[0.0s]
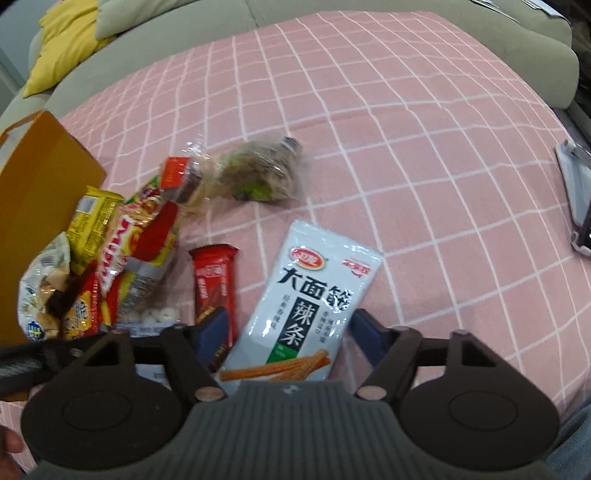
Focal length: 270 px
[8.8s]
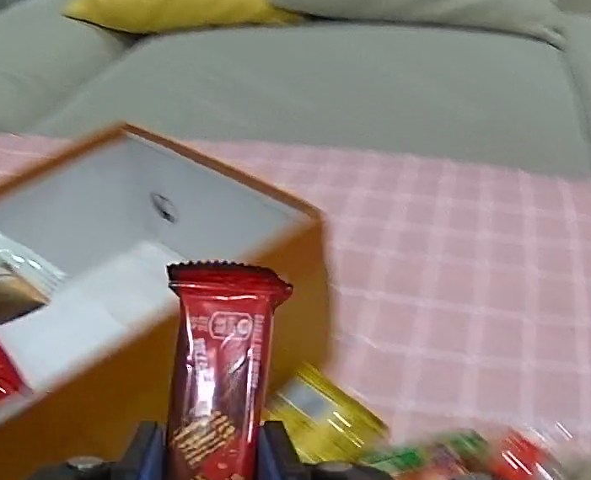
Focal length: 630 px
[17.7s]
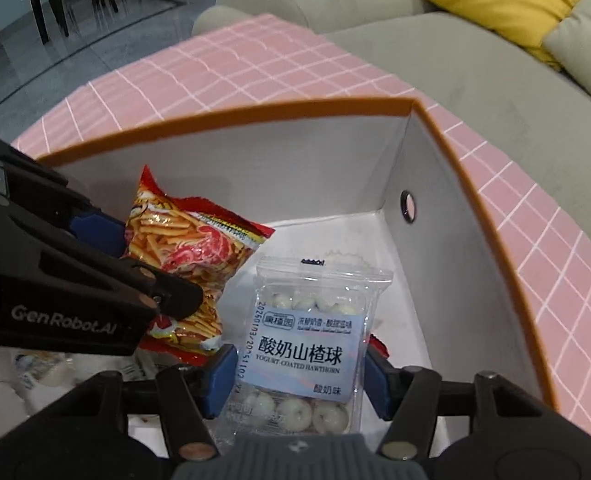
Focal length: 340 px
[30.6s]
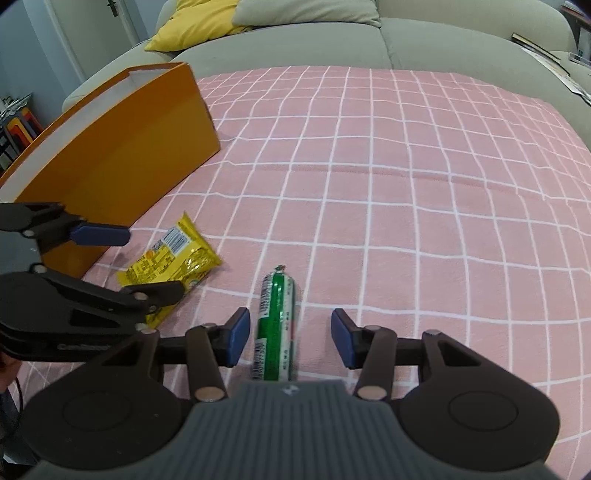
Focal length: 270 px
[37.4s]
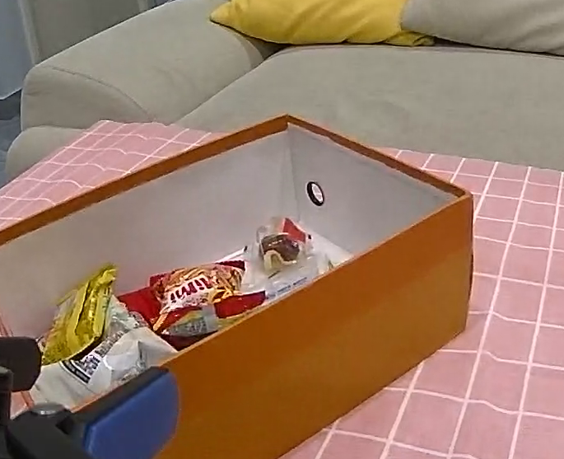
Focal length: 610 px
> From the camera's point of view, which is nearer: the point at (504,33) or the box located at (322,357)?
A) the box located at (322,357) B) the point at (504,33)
A
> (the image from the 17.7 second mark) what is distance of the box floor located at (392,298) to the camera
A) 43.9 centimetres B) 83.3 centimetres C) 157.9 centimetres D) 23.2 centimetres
D
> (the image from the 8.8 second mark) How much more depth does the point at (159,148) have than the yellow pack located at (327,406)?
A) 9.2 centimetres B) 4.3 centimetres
A
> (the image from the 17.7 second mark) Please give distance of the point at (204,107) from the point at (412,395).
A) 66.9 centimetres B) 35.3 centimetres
B
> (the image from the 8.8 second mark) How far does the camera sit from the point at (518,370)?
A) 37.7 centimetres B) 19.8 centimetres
A
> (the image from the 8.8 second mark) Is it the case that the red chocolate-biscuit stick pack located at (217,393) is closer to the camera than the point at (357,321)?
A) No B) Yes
B
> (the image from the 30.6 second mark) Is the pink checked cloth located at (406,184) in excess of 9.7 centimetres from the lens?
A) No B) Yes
B
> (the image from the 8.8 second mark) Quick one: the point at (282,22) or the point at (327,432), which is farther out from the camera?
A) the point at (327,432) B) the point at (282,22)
B
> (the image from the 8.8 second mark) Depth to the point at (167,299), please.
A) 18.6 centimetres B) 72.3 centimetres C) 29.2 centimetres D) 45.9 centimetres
D
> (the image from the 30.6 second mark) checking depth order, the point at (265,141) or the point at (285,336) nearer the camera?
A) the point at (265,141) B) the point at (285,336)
B
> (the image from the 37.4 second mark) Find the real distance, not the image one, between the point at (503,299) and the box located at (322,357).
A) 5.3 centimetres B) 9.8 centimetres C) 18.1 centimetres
C
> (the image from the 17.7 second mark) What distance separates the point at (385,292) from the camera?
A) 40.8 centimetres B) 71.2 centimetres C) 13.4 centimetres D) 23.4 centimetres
D
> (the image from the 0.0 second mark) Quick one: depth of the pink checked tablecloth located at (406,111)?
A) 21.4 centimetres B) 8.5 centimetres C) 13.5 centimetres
A
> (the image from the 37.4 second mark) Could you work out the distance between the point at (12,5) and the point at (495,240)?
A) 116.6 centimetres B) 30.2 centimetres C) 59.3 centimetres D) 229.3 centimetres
D
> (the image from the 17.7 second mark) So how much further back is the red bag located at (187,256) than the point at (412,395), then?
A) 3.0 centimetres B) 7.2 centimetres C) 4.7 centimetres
B
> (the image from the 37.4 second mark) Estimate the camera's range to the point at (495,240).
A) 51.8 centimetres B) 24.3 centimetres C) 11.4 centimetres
A
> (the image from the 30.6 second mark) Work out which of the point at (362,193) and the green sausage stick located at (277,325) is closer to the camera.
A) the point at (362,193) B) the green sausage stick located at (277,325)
B
